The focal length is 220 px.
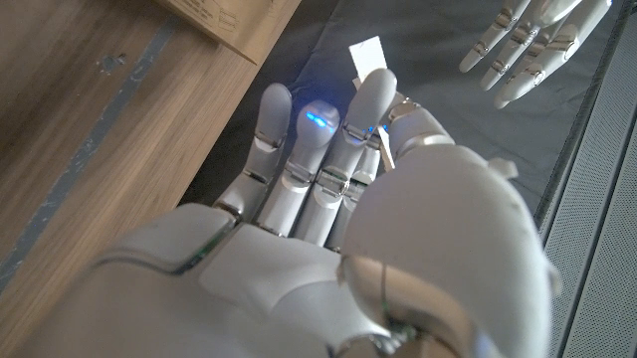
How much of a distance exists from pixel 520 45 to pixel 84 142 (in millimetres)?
461

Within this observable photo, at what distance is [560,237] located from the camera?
1.038 meters

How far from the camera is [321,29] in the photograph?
22.89 inches

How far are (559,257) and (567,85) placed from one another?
0.821 metres

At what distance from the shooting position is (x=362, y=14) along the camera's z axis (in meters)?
0.592

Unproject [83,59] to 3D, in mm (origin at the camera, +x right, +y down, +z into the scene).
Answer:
(-201, -99, 186)

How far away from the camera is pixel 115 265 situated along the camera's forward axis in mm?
54

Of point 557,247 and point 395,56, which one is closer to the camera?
point 395,56

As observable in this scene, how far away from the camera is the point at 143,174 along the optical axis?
0.322 metres

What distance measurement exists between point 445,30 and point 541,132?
38.2cm

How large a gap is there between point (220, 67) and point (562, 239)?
1.518 m

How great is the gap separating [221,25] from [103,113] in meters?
0.146

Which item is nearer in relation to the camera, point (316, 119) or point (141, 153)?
point (316, 119)

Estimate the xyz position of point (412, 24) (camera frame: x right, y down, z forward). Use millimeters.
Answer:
(242, -404, 595)

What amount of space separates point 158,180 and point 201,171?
0.445 feet

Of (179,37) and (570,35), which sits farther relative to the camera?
(179,37)

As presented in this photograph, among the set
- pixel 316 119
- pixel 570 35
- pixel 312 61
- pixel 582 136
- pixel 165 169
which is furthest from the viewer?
pixel 582 136

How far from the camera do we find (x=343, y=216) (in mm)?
116

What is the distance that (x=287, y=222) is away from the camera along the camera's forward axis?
0.104m

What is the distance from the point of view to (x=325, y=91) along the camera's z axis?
0.563 m

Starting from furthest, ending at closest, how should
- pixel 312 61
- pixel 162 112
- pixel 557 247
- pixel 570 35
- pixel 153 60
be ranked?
pixel 557 247, pixel 312 61, pixel 162 112, pixel 153 60, pixel 570 35

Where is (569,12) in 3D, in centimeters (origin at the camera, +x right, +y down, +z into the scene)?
(22.3, -14.6, 20.0)

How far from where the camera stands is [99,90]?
8.25 inches
